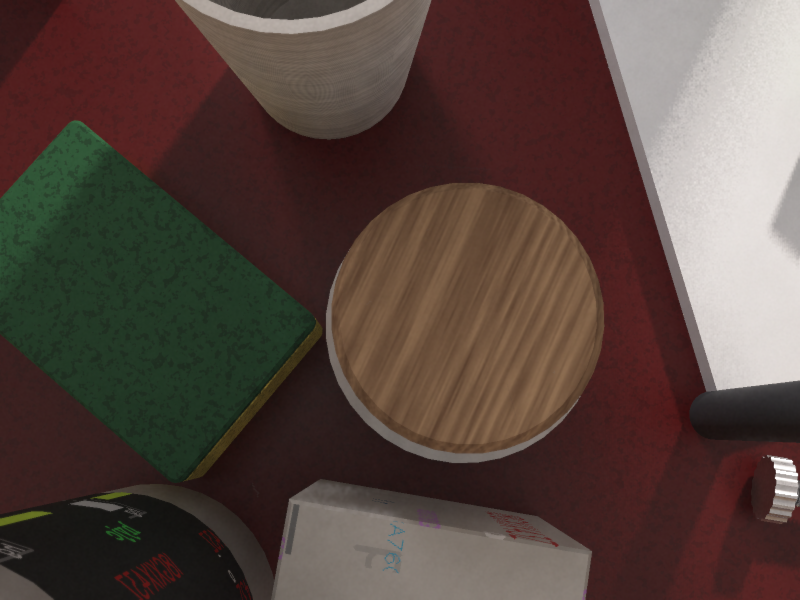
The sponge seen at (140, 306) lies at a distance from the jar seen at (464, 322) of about 11 centimeters.
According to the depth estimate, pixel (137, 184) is 27 centimeters from the camera.
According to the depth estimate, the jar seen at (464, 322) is 20 centimeters from the camera.
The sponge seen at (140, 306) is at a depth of 27 centimeters.
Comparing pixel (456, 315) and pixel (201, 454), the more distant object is pixel (201, 454).
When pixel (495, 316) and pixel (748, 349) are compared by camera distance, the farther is pixel (748, 349).
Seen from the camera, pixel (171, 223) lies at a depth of 27 centimeters.
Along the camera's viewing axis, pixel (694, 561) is 29 centimeters out.
